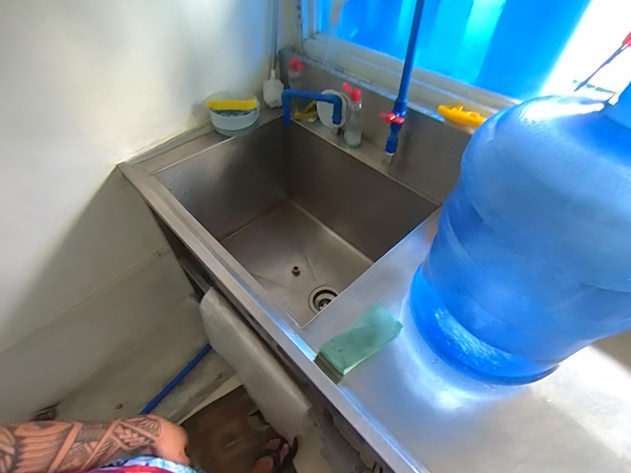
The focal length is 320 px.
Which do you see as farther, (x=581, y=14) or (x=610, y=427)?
(x=581, y=14)

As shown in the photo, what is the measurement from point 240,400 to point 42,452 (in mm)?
967

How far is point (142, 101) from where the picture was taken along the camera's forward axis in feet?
2.761

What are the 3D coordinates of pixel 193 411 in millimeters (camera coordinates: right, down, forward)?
(-459, 659, 1205)

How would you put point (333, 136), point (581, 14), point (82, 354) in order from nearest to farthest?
1. point (581, 14)
2. point (333, 136)
3. point (82, 354)

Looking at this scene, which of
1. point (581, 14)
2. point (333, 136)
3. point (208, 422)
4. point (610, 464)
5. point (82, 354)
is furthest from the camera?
point (208, 422)

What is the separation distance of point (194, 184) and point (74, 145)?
0.962 feet

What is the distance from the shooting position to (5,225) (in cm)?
68.9

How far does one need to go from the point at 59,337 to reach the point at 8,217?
0.484 metres

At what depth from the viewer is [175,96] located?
0.891 m

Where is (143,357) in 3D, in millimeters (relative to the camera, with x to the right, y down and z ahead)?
(-650, 454, 1206)

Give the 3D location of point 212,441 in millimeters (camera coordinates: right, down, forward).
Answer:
(-367, 726, 1133)

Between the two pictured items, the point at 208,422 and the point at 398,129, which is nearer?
the point at 398,129

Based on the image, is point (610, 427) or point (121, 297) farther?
point (121, 297)

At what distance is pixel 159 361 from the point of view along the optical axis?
1.246m

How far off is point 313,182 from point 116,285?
0.757 m

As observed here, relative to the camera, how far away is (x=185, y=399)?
1.200 m

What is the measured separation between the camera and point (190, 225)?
74.0 cm

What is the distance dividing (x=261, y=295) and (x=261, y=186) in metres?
0.583

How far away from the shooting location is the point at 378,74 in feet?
3.033

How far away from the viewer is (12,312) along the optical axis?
858 mm

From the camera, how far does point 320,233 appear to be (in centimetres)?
124.3

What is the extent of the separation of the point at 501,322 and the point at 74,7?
0.849 metres
